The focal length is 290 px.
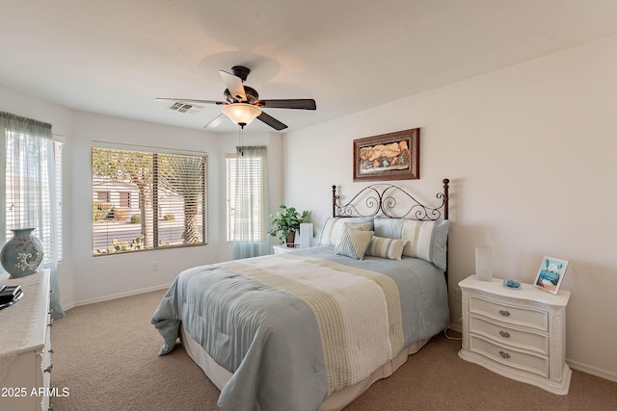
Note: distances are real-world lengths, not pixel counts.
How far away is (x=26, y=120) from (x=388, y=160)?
4.14 m

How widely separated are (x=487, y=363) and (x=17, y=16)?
4.23m

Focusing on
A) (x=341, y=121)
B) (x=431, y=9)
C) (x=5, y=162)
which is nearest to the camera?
(x=431, y=9)

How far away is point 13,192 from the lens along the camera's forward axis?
3.03m

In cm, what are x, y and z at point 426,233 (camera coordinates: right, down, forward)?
(120, 28, 291)

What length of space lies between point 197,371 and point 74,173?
3258mm

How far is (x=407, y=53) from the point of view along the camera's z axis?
236cm

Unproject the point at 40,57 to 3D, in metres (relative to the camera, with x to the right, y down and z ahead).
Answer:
(-2.24, -1.24, 2.39)

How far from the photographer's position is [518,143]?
2.60 metres

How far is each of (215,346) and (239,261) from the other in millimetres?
1039

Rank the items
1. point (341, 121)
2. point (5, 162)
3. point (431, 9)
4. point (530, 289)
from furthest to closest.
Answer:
point (341, 121) > point (5, 162) > point (530, 289) > point (431, 9)

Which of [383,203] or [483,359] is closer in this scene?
[483,359]

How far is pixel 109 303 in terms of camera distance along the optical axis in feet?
13.0

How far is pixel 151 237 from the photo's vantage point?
179 inches

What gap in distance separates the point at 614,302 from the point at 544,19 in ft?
7.05

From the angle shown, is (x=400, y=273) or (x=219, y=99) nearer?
(x=400, y=273)

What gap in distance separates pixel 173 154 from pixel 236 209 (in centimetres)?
137

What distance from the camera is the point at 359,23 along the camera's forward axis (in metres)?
1.96

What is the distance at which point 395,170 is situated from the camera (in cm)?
351

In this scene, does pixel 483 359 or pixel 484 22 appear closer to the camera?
pixel 484 22

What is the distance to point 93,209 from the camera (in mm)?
4051

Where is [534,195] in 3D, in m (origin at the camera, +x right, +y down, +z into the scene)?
(1.99, -0.08, 2.52)

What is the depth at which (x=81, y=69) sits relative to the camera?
2.62 meters
